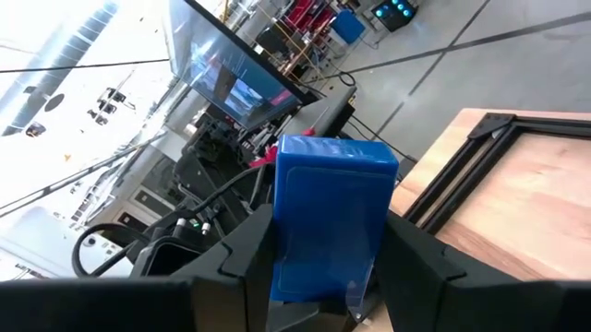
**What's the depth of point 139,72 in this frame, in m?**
4.031m.

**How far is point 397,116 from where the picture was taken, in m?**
2.999m.

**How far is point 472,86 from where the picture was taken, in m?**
2.347m.

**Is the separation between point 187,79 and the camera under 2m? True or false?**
True.

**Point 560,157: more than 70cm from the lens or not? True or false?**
False.

